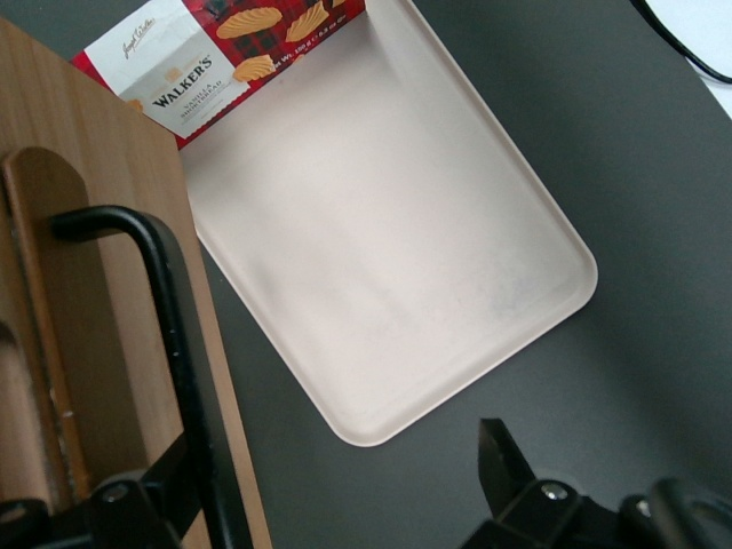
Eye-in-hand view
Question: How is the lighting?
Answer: Dim and uneven

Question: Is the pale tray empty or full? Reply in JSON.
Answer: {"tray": "empty"}

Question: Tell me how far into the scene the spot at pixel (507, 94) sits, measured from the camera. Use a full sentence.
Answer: Looking through the camera, the spot at pixel (507, 94) is about 38.1 cm away.

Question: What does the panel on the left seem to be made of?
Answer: It seems to be made of wood.

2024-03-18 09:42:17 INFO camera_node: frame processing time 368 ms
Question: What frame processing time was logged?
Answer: The logged frame processing time was 368 ms.

